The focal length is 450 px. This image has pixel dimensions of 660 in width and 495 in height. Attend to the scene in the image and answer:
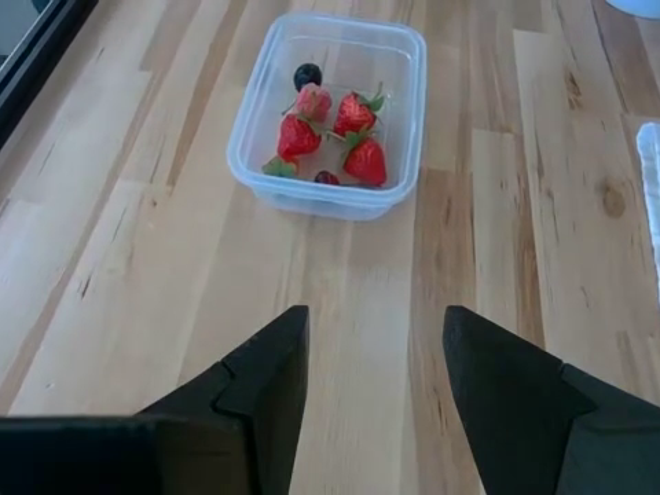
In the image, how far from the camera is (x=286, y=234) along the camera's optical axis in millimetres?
309

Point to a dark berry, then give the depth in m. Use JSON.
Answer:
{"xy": [310, 74], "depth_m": 0.359}

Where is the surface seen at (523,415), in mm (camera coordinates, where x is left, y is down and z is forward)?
(-30, 27, 69)

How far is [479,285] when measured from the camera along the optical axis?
29.5cm

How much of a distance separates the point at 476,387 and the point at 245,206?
25.5 cm

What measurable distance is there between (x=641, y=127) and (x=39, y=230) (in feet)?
1.550

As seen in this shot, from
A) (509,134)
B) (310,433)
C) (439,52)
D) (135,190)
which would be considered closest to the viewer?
(310,433)

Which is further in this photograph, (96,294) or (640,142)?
(640,142)

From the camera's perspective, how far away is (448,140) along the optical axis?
35.4 cm

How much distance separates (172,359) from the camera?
0.875 ft

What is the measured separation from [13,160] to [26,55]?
0.102m

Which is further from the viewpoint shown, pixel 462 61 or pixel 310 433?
pixel 462 61

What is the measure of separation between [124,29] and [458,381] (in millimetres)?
437

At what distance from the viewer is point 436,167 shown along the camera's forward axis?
1.119ft

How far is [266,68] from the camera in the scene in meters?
0.346

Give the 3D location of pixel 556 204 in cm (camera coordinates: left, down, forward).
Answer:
(-17.0, -3.2, 32.7)

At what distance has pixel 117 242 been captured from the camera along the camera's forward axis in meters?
0.302

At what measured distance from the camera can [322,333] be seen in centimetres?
27.7
